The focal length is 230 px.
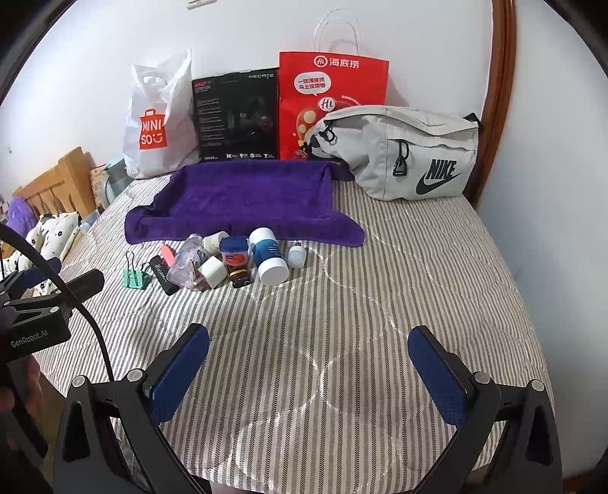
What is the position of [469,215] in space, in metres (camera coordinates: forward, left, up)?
(0.426, -0.358, 0.097)

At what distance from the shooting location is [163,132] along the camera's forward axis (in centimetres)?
41.1

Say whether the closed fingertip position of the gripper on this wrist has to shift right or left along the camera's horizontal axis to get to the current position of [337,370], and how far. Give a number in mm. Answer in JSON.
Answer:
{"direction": "right", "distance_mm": 28}

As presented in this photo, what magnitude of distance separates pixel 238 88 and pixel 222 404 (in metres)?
0.571

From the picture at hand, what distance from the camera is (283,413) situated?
18.3cm

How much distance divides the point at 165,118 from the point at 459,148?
66.6 cm

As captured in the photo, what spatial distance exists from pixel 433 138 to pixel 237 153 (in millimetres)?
456

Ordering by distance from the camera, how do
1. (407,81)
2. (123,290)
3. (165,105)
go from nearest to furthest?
1. (123,290)
2. (165,105)
3. (407,81)

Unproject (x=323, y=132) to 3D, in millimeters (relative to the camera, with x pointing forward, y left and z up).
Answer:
(408, -28, 246)

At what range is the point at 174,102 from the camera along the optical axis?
15.12 inches

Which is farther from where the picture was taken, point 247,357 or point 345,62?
point 345,62

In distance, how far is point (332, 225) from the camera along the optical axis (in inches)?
12.61

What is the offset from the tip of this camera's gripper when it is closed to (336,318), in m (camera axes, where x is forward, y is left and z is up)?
(0.127, -0.030, -0.031)

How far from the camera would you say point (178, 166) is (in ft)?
1.663

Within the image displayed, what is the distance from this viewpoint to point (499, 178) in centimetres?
47.1

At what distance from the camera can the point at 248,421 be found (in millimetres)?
174

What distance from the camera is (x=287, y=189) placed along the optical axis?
43.9 cm

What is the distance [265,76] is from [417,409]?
0.616m

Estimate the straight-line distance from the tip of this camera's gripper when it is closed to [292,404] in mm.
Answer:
119

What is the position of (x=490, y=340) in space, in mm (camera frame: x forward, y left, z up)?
(228, -243, -110)

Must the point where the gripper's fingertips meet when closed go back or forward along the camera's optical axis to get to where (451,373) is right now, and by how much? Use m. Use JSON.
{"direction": "back", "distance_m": 0.063}

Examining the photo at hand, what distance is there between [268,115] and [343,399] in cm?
54.3

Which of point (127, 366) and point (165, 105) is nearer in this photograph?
point (127, 366)

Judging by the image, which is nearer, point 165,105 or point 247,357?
point 247,357

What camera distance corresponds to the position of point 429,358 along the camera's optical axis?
0.275 feet

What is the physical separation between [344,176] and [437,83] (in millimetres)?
390

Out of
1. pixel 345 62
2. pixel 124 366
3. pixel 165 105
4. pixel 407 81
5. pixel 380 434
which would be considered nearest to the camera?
pixel 380 434
